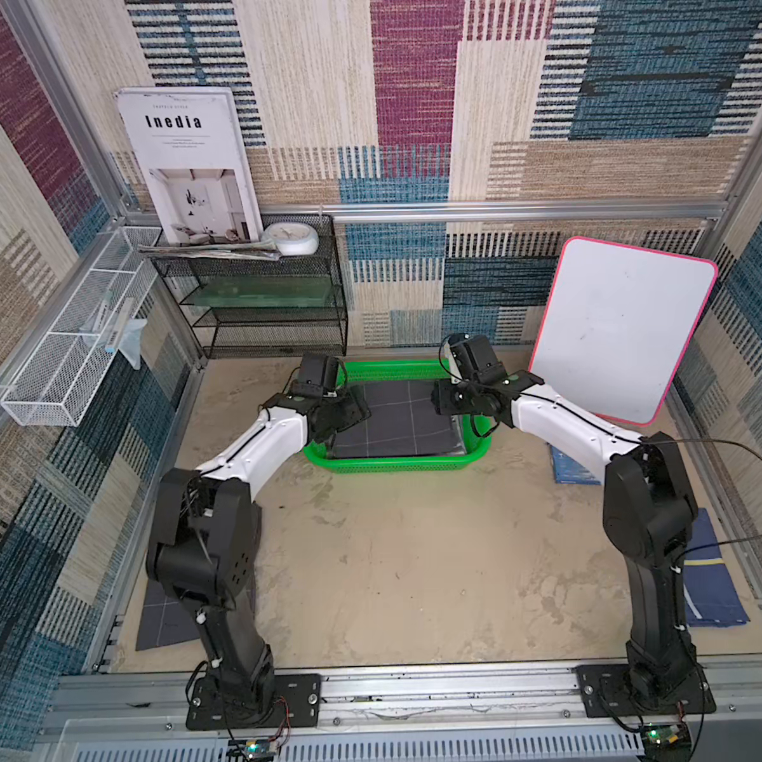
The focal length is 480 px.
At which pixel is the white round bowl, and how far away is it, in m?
(291, 239), 0.908 m
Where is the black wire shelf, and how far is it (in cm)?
(291, 306), 94.8 cm
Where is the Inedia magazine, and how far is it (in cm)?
(206, 195), 84.6 cm
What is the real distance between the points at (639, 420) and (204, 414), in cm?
96.1
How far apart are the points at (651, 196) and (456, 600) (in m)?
0.865
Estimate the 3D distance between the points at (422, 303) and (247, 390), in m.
0.471
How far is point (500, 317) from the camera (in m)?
1.203
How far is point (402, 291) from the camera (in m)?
1.139
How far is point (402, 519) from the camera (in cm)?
94.6
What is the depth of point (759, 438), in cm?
92.2
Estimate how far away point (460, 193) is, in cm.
95.1
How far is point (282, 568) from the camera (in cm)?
88.7
